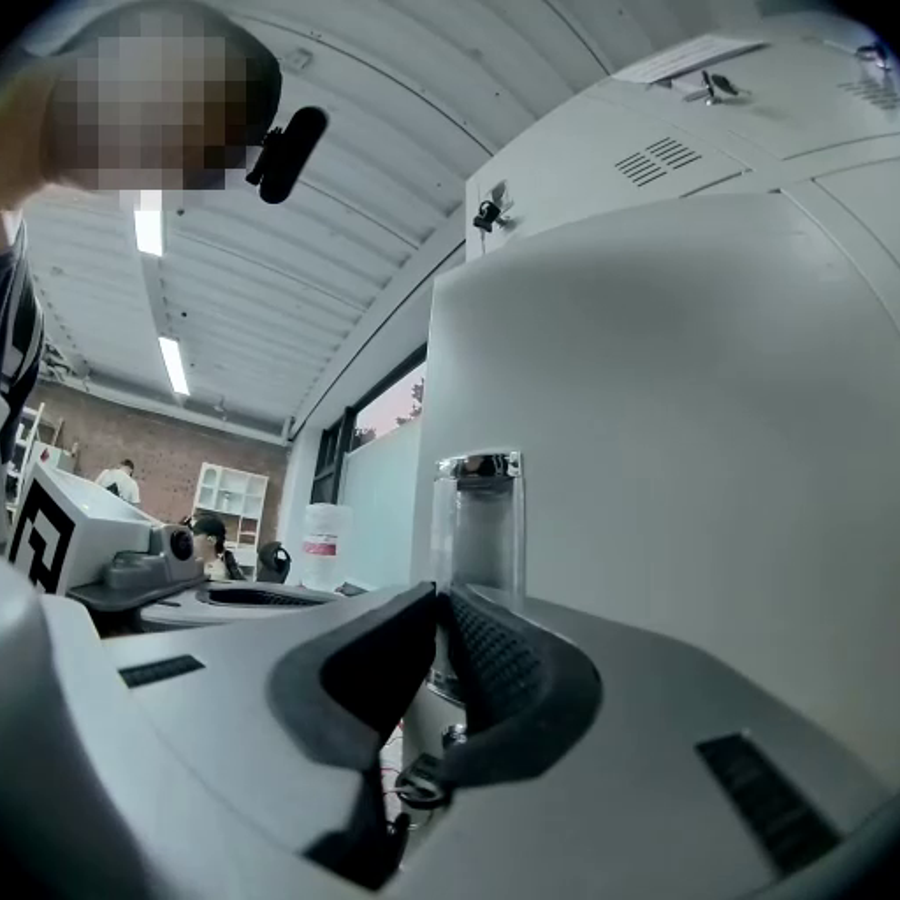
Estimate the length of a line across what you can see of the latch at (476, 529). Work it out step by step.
Physical size ≈ 4.1 cm
Edge pixels: (431, 529), (524, 529)
Size in the image = 524 - 431 = 93 px
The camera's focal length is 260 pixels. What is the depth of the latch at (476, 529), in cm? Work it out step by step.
Depth = focal length * physical size / size in the image = 260 * 4.1 / 93 = 11.5 cm
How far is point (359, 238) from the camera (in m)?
1.37
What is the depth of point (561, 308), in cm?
11.6
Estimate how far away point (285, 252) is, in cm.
137.5
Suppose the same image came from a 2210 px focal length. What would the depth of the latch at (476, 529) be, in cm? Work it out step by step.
Depth = focal length * physical size / size in the image = 2210 * 4.1 / 93 = 97.4 cm
